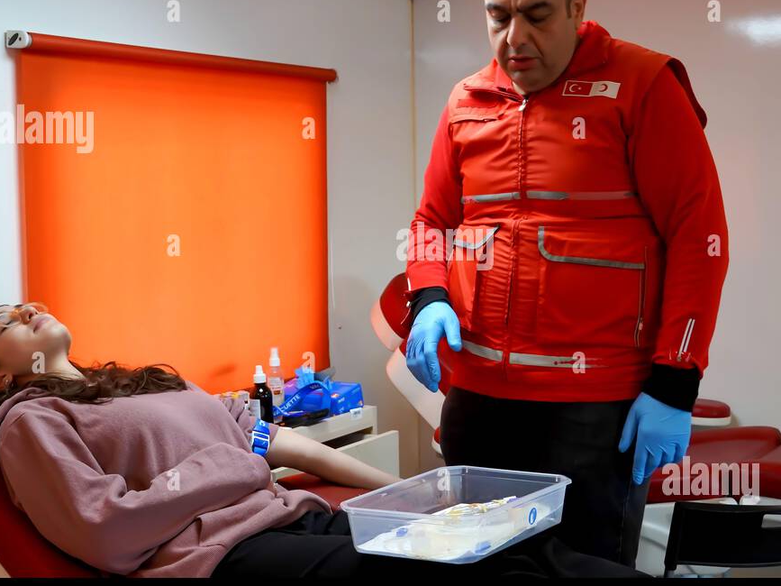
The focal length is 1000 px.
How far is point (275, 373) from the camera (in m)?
3.357
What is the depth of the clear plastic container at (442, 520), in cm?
162.0
